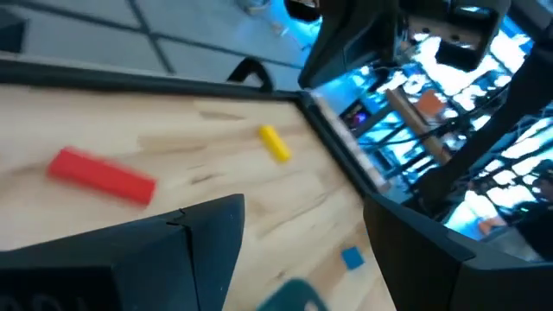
(1) Counting pixel columns from the left edge, does the blue block @ (352,257) sit in a lower-numbered column than the red block @ (75,167)?
Solution: No
(2) Of left or right, which half of the picture lacks the red block @ (75,167)?
Solution: Right
